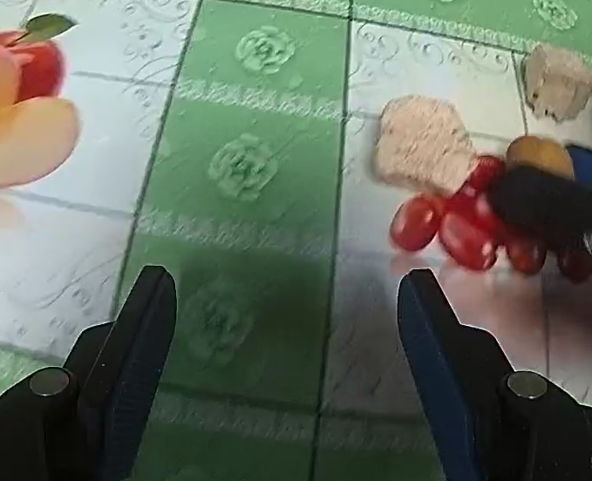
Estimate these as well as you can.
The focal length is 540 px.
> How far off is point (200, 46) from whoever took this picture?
Approximately 181 mm.
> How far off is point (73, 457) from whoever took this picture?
Approximately 66 mm.
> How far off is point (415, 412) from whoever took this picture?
Approximately 141 mm.
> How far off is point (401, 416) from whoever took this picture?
Approximately 141 mm.
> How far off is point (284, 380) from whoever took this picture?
Approximately 141 mm.
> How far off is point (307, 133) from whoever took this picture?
Approximately 171 mm.
